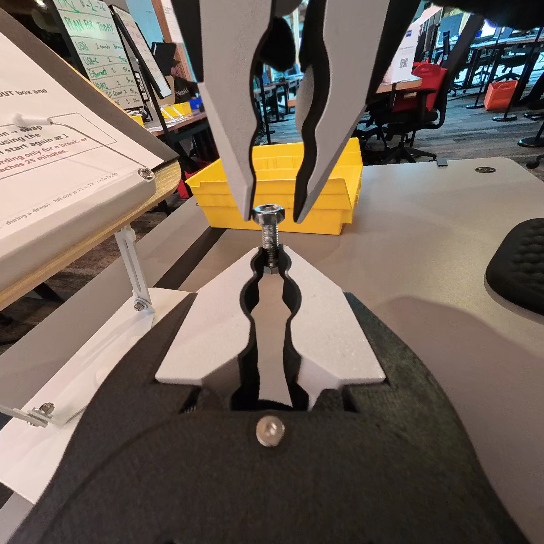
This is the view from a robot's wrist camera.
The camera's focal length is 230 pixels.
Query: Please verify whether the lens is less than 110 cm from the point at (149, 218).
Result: nope
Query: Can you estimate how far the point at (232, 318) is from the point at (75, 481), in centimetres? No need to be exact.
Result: 5 cm
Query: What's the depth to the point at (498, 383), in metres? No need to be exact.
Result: 0.19 m
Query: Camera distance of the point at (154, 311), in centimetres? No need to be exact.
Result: 31 cm
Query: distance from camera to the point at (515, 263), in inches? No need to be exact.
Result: 10 in
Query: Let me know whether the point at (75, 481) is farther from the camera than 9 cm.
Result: nope
